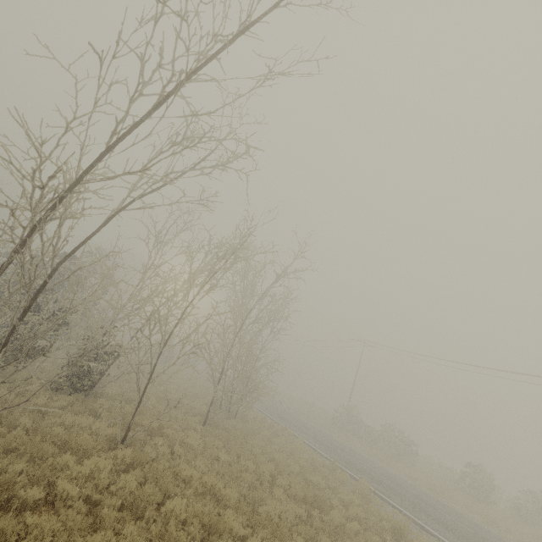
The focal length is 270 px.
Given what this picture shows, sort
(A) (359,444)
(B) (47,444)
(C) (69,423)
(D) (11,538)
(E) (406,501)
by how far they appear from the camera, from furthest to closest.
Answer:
(A) (359,444), (E) (406,501), (C) (69,423), (B) (47,444), (D) (11,538)

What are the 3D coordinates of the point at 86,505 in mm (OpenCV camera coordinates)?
(-4256, 5411, 6262)

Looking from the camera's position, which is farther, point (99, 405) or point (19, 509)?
point (99, 405)

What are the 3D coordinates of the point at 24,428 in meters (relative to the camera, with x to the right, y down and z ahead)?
(-7.08, 4.55, 7.80)

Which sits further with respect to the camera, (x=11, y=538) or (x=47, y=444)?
(x=47, y=444)

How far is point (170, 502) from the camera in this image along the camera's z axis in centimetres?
696

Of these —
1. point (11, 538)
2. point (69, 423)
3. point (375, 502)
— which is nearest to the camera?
point (11, 538)

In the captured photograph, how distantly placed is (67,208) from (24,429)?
6813 mm

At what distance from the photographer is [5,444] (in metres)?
6.80

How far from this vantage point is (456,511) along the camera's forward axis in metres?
16.4

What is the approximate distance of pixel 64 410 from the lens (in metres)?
9.96

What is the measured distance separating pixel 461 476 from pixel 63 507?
2990cm

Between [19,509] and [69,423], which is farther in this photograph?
[69,423]

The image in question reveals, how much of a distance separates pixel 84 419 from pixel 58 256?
39.1 ft

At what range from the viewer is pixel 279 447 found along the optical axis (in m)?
15.7

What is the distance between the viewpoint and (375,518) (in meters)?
10.7

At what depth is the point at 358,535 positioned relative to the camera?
888 centimetres

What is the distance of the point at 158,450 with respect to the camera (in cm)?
984

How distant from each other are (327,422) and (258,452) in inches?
1149

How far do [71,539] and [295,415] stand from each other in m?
31.1

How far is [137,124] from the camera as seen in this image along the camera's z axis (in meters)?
5.61

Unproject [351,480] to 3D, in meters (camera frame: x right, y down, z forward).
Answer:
(4.47, 11.58, 14.98)
